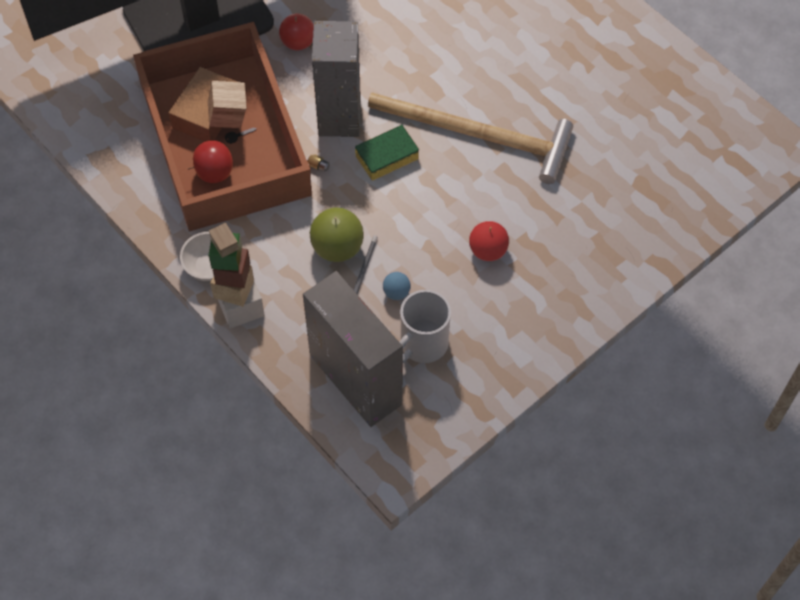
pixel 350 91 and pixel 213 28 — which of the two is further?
pixel 213 28

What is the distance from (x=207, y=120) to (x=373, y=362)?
57.8 cm

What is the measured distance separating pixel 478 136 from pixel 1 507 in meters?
1.363

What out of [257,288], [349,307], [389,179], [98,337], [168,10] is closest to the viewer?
[349,307]

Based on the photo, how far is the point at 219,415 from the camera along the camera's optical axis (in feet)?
10.049

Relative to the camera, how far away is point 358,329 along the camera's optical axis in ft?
6.258

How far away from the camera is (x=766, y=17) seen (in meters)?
3.584

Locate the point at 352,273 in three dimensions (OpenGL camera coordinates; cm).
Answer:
(-7.2, 4.0, -216.7)

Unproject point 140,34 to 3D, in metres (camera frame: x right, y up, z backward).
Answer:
(-0.430, 0.440, -2.370)

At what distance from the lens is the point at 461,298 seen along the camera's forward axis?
2147 millimetres

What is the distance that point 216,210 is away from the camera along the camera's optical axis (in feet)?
7.140

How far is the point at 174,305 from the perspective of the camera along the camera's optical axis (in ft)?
10.464

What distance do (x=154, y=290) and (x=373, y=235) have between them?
1.133m

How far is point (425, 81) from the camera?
2.339 meters

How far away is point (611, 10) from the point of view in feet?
7.909

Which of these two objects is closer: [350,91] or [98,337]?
[350,91]

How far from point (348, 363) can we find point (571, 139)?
1.949 feet
